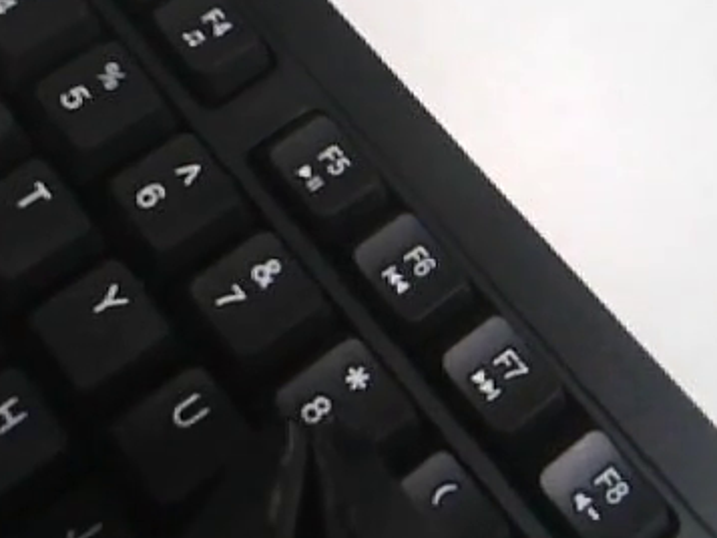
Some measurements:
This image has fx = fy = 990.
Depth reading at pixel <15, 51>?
14.2 centimetres
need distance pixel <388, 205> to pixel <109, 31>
5.0 centimetres
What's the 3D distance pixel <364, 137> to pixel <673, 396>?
5.6 centimetres
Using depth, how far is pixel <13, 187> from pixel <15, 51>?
2.1 centimetres
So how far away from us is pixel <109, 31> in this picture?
14.7 centimetres
